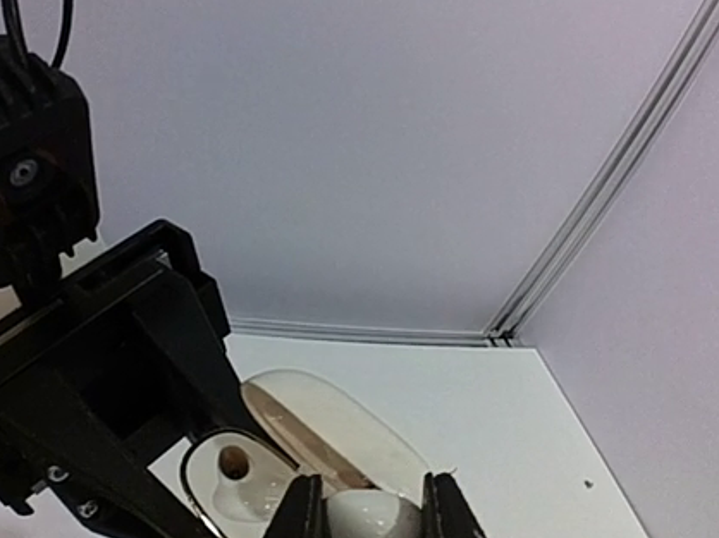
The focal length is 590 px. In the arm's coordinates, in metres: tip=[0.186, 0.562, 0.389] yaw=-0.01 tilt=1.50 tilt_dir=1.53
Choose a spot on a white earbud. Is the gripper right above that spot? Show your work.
White earbud: pixel (374, 525)
Going straight down, the gripper lands at: (370, 500)
Offset right in the image ≈ -0.003 m
Offset up in the image ≈ -0.010 m
Image right, in the arm's axes = (cos(yaw), sin(yaw)) = (cos(-0.01), sin(-0.01)) = (1.000, -0.010)
Image up, in the arm's axes = (-sin(yaw), cos(yaw)) = (0.010, 1.000)
Move = offset right * image right + offset up * image up = -0.003 * (1.000, -0.010) + (-0.010) * (0.010, 1.000) = (-0.003, -0.010) m
Target = tip + move = (0.186, 0.562) + (-0.003, -0.010) = (0.183, 0.552) m
Length of the move = sqrt((-0.003)^2 + (-0.010)^2) = 0.010 m
Lined up (within 0.02 m)? 0.010 < 0.02, so yes
